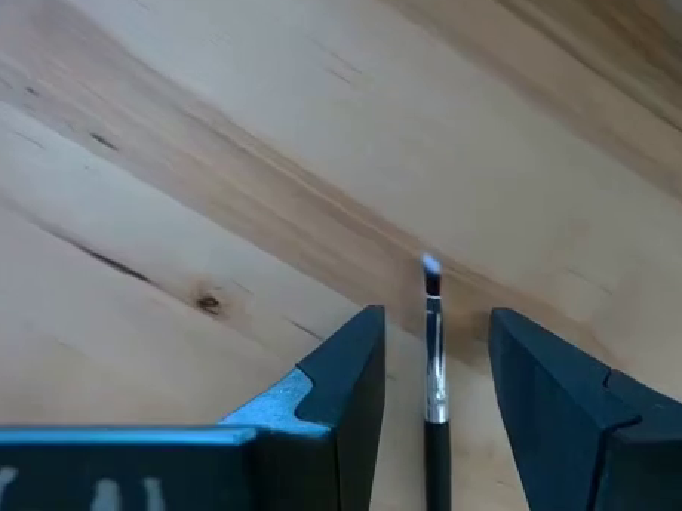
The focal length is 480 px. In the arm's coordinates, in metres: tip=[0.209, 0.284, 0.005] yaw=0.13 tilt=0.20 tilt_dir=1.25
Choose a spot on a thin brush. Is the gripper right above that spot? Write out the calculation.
Thin brush: at (436, 387)
Where the gripper would land: (447, 333)
Gap right in the picture ~ -0.003 m
Gap up in the picture ~ -0.013 m
Picture right, in the arm's axes = (cos(yaw), sin(yaw)) = (cos(0.13), sin(0.13)) = (0.992, 0.130)
Picture up, in the arm's axes = (-sin(yaw), cos(yaw)) = (-0.130, 0.992)
Move = gap right * picture right + gap up * picture up = -0.003 * (0.992, 0.130) + (-0.013) * (-0.130, 0.992) = (-0.001, -0.013) m
Target = tip + move = (0.209, 0.284) + (-0.001, -0.013) = (0.208, 0.271) m
Length of the move = sqrt((-0.001)**2 + (-0.013)**2) = 0.013 m
Lined up (within 0.02 m)? 0.013 < 0.02, so yes
